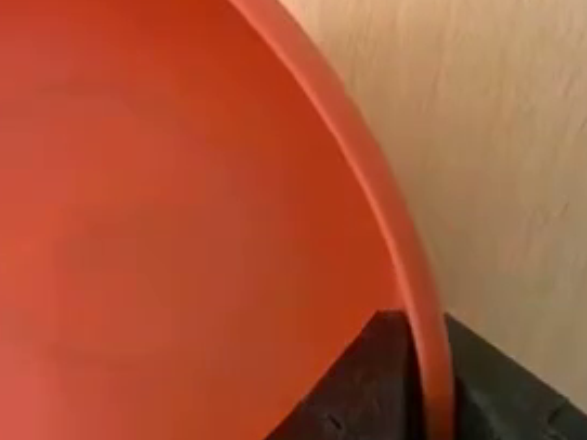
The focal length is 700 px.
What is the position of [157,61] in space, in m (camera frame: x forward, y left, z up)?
(0.107, 0.020, 0.024)

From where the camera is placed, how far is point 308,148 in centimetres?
10.0

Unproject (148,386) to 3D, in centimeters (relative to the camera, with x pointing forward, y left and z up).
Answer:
(13.1, 2.6, -3.1)

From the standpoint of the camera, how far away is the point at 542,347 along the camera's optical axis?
0.124m

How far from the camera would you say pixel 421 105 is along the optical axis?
0.419 feet

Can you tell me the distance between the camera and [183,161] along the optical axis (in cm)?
11.5

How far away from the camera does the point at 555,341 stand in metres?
0.122

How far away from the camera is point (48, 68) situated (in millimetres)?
115

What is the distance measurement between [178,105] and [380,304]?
0.043 meters

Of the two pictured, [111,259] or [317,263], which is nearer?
[317,263]

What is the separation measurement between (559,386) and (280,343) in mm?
52

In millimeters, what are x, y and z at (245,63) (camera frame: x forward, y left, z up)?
(98, 6, 22)

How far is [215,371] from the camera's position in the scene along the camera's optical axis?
0.408 ft

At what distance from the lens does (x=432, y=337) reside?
0.265 feet

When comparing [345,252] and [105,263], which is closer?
[345,252]

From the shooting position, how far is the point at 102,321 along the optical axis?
13.2cm

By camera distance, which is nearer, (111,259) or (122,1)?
(122,1)

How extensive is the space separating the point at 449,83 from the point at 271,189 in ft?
0.133

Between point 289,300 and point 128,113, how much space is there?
0.039m

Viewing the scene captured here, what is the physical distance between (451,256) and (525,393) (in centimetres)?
5.7

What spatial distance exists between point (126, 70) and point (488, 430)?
2.98 inches
